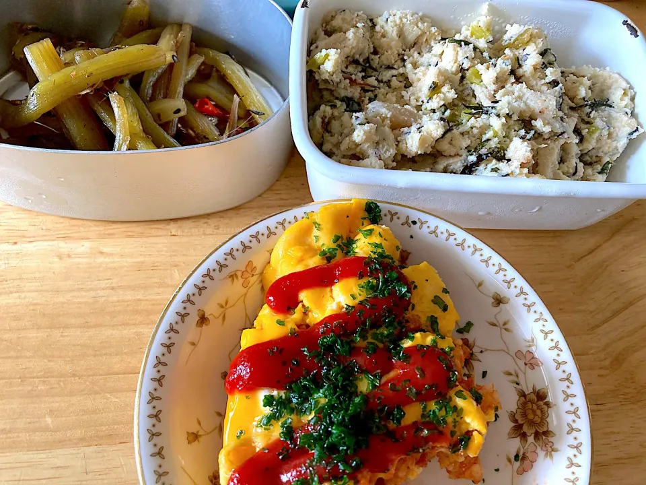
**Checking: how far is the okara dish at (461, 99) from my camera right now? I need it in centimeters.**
~36.1 centimeters

